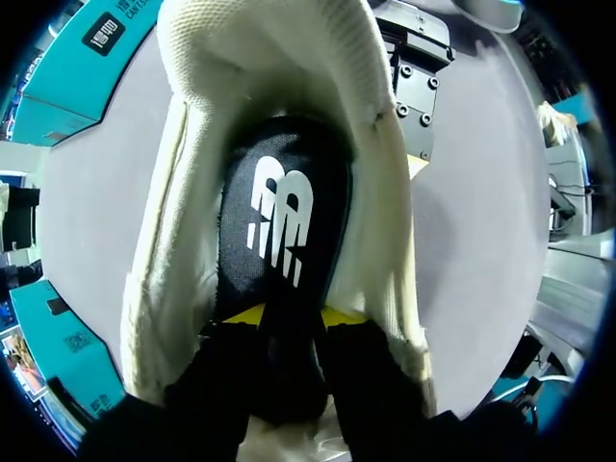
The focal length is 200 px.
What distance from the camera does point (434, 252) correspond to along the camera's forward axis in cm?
12.9

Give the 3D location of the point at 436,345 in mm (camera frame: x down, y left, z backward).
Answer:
(106, -125, -134)

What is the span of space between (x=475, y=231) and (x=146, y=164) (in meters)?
0.288

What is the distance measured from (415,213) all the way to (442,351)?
5.57 inches

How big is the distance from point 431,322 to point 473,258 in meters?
0.066

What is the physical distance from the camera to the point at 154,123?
0.424 ft

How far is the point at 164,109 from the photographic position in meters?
0.128

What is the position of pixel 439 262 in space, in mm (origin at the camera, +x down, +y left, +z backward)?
(25, -106, -129)

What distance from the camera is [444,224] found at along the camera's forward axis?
0.127 metres

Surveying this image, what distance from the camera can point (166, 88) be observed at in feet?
0.414

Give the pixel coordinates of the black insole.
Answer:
(279, 211)

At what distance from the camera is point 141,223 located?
0.136 metres

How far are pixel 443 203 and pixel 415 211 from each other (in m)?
0.028

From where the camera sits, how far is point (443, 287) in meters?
0.130

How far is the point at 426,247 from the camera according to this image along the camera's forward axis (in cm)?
12.9
